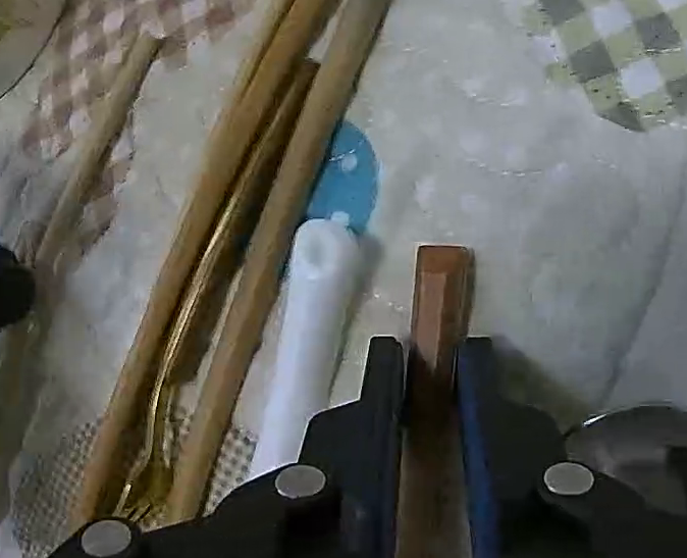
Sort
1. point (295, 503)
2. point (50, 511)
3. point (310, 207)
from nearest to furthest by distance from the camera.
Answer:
point (295, 503) < point (310, 207) < point (50, 511)

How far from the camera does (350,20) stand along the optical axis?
0.480 feet

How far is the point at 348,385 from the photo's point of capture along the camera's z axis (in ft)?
0.45

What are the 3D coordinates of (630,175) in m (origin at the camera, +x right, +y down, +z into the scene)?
(0.059, -0.021, 0.120)

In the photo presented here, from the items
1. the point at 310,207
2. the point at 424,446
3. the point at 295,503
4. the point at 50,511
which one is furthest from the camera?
the point at 50,511

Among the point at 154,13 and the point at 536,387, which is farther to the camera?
the point at 154,13

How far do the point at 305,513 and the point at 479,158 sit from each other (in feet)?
0.29

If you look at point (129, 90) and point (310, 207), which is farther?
point (129, 90)

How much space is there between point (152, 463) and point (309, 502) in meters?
0.09

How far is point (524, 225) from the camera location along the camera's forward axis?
0.418 feet

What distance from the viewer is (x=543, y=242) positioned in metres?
0.12

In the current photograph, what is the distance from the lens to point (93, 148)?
0.18m

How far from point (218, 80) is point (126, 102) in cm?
3.4

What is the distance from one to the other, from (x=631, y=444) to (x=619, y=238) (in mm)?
44

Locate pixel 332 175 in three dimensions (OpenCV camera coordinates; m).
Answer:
(-0.003, -0.024, 0.146)

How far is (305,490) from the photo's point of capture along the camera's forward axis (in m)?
0.08

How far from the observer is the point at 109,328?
0.17m

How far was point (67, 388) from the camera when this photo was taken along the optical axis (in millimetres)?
171

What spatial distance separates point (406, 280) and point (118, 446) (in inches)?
3.44

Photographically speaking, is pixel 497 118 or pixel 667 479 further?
pixel 497 118

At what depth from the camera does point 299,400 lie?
0.453 feet

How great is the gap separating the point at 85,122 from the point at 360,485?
0.15 metres

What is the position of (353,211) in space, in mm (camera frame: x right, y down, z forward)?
(2, -15, 143)
